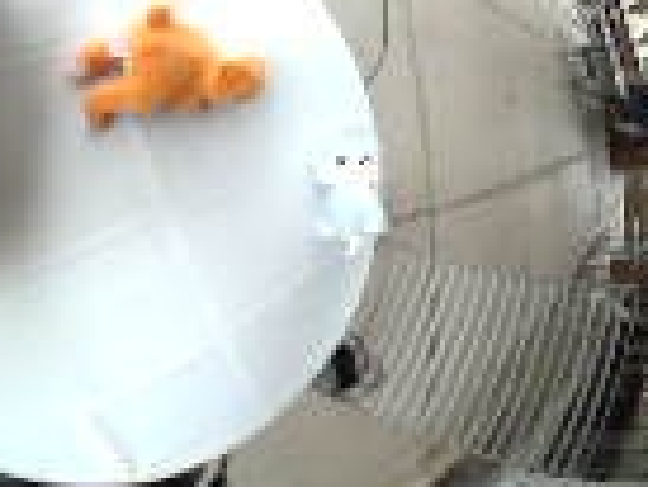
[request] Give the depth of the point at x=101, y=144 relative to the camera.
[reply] 30.8 centimeters
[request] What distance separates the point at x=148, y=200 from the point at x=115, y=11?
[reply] 21.8 centimeters
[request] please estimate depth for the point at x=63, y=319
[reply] 31.2 centimeters
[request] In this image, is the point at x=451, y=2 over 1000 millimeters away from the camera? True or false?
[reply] true
